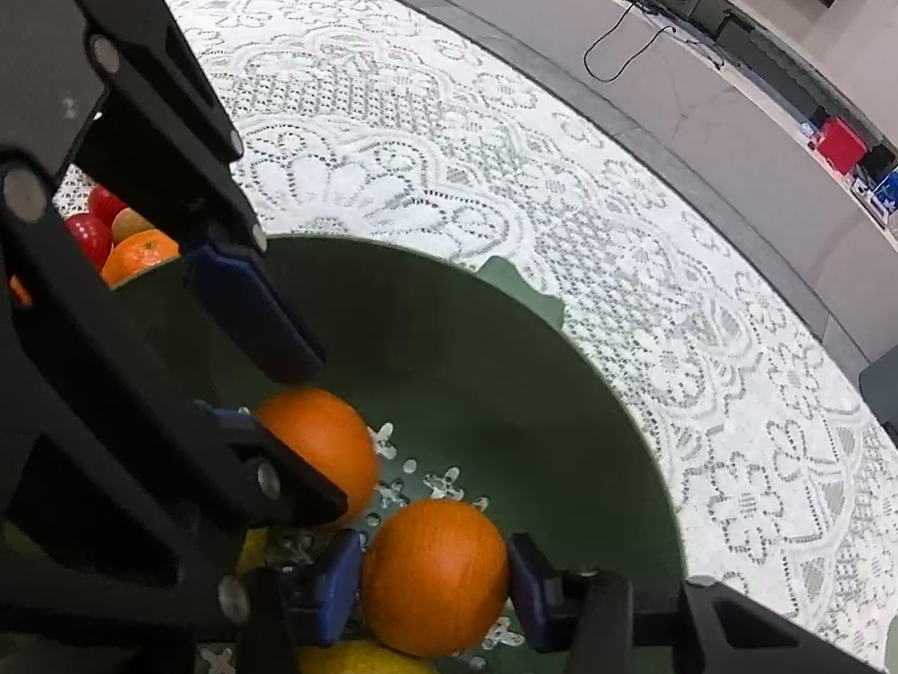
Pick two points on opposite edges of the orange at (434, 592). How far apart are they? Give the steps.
Physical span ~ 4.0 cm
Opposite edges: (434, 500), (434, 656)
Span in pixels = 656 - 500 = 156 px
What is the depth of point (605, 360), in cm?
28.5
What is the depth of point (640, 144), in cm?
132.7
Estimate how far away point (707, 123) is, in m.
1.228
